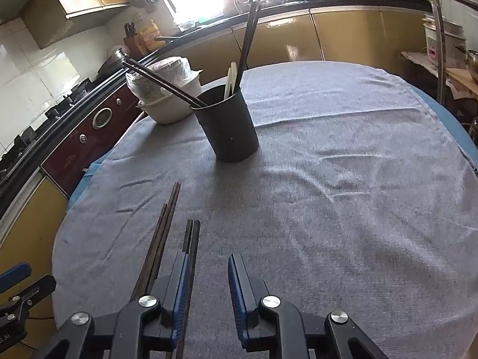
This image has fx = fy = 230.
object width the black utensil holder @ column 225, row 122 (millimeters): 72
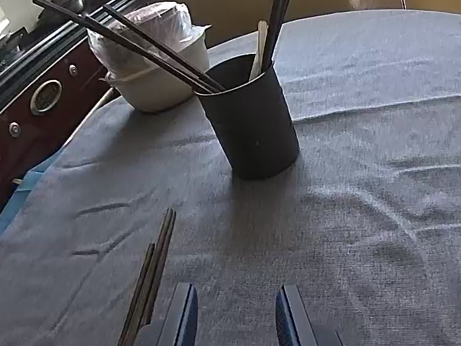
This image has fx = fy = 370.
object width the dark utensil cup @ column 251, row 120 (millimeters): 72
